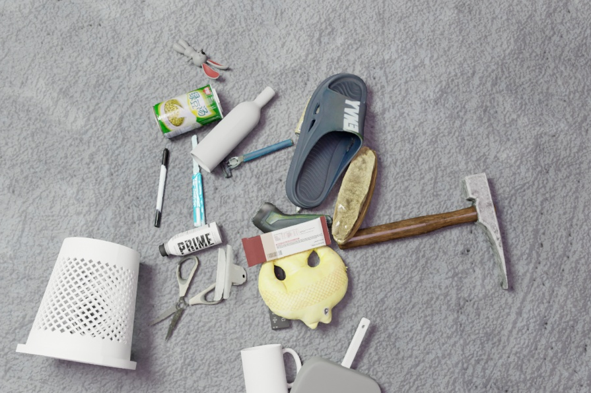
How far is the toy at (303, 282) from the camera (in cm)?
110.2
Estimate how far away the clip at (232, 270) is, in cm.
111.8
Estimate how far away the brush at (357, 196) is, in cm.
111.7
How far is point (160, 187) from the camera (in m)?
1.14
